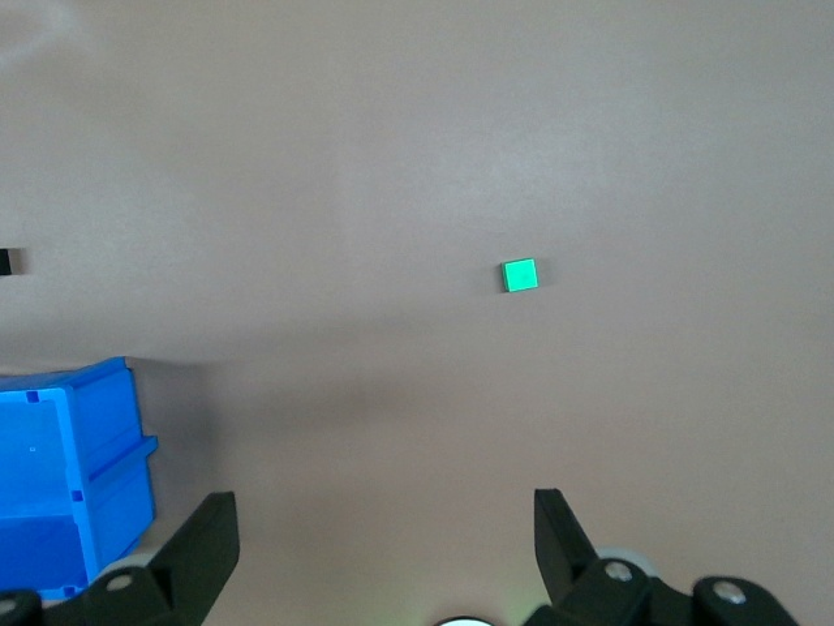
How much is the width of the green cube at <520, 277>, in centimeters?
about 4.3 cm
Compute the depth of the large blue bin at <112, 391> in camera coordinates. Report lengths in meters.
about 0.635 m
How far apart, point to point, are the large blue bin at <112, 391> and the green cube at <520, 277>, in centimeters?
about 53.3 cm
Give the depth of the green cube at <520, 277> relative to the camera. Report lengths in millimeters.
about 616 mm
